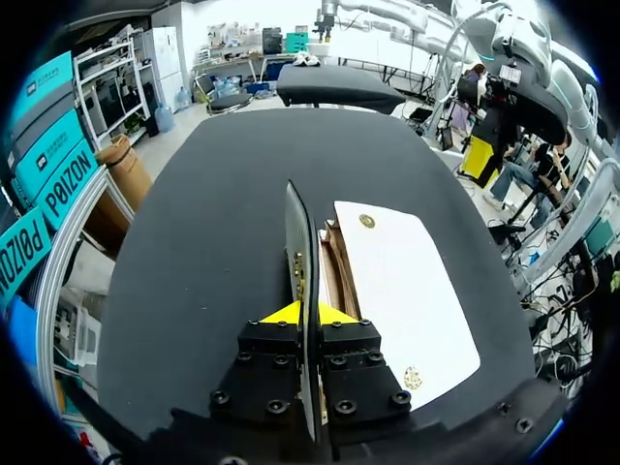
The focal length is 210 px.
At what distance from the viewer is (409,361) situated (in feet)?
0.38

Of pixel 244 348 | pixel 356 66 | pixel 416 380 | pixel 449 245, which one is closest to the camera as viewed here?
pixel 244 348

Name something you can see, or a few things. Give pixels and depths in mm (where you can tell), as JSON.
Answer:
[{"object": "thin panel", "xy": [298, 254]}, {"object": "white top panel", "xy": [402, 281], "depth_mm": 161}]

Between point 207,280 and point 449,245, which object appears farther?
point 449,245

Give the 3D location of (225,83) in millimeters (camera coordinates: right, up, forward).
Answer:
(-1504, 2608, 2734)

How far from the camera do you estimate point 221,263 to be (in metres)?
0.24

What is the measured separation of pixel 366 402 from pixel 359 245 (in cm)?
14.5

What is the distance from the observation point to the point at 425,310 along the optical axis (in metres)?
0.14

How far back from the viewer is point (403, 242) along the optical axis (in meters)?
0.19

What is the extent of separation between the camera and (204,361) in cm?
16.6

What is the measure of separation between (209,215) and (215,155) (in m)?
0.19

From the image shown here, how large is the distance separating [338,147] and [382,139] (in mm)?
140

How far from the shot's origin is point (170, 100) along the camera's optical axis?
104.92 inches

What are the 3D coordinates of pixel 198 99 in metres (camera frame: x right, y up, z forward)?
(-2.385, 2.799, 3.239)

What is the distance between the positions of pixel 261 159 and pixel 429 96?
5200mm

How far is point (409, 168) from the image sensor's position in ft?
1.27

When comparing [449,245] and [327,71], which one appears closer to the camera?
[449,245]

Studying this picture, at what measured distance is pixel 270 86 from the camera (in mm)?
3250
